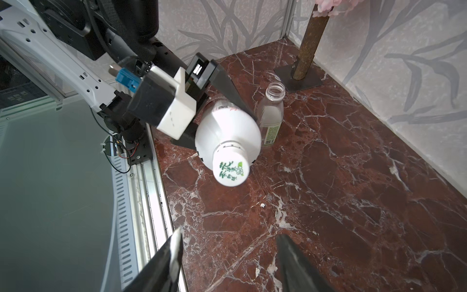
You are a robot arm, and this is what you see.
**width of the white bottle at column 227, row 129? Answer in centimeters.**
Approx. 7.0 centimeters

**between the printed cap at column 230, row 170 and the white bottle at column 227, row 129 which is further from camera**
The white bottle

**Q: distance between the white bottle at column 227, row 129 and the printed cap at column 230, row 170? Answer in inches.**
Approx. 1.8 inches

